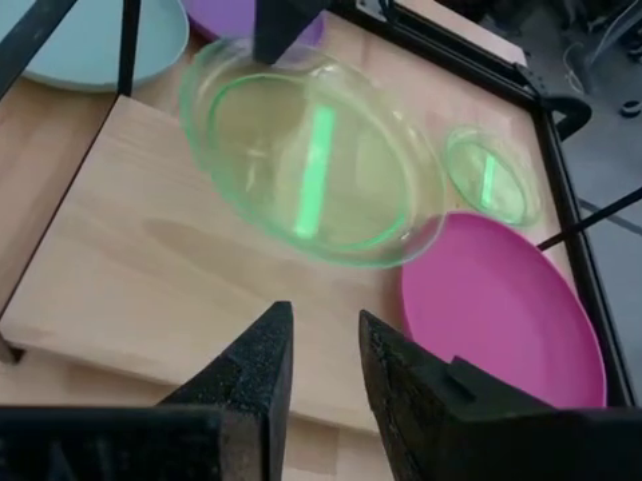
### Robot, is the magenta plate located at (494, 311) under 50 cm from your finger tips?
Yes.

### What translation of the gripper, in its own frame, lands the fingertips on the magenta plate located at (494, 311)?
Right 16.5 cm, down 12.1 cm and forward 21.5 cm.

